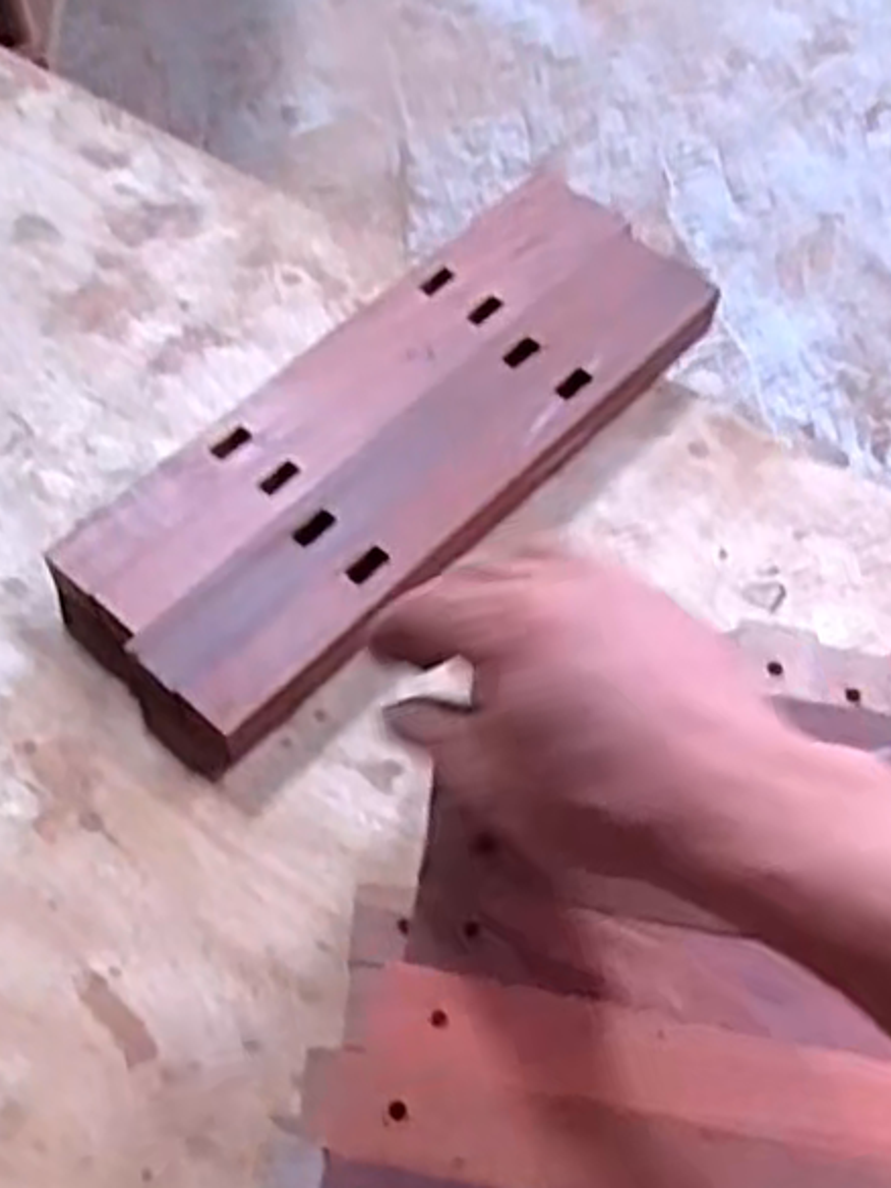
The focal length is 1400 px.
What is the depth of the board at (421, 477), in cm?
64.0
